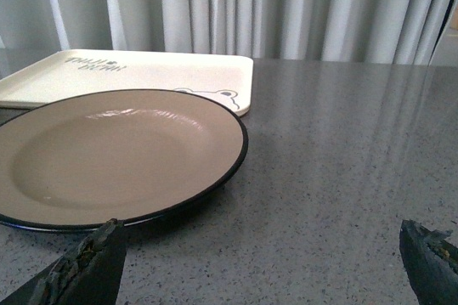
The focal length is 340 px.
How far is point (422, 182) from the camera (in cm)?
32.8
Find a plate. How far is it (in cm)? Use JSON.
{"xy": [128, 155], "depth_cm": 32.1}
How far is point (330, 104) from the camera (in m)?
0.497
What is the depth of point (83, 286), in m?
0.076
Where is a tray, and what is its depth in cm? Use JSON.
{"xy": [76, 72], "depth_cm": 60.4}
